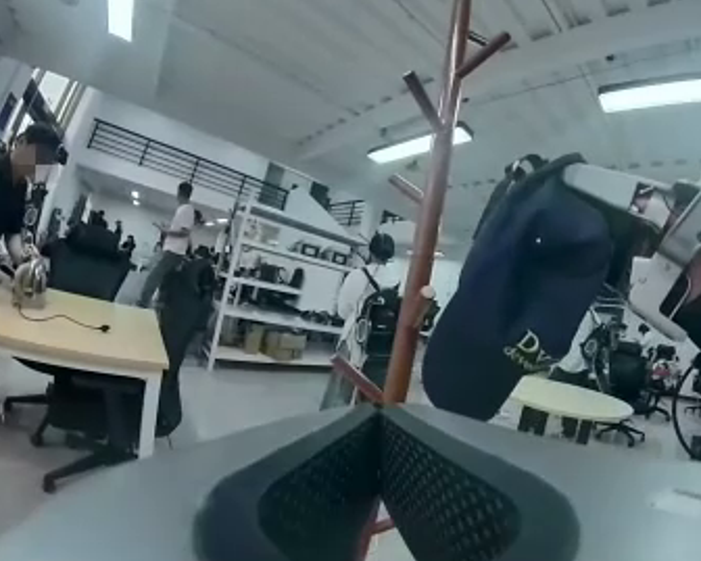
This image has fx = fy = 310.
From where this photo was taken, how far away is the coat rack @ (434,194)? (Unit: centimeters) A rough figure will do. 41 cm.
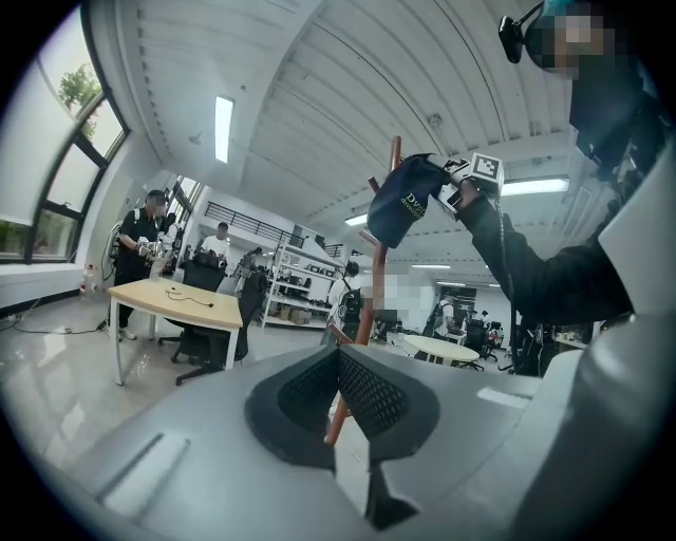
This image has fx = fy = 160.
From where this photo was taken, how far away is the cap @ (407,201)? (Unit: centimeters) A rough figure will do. 32 cm.
